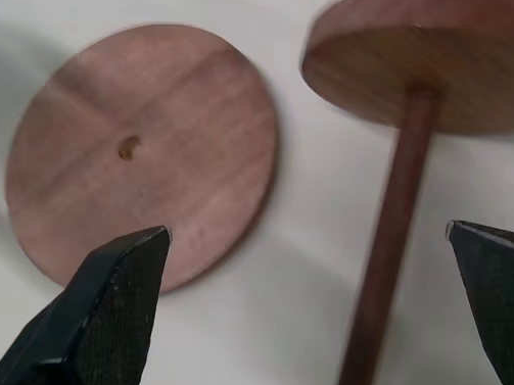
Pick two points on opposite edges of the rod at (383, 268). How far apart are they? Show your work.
Actual size: about 1.0 cm
Endpoints: (367, 264), (398, 272)
Apparent size = sqrt((398 - 367)^2 + (272 - 264)^2) = 32 px
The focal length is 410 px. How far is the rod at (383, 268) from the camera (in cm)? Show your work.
Distance = focal length * actual size / apparent size = 410 * 1.0 / 32 = 12.8 cm
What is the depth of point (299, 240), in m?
0.182
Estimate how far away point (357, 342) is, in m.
0.126
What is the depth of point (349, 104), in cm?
17.0
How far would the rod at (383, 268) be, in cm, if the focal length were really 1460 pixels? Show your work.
Distance = focal length * actual size / apparent size = 1460 * 1.0 / 32 = 45.6 cm
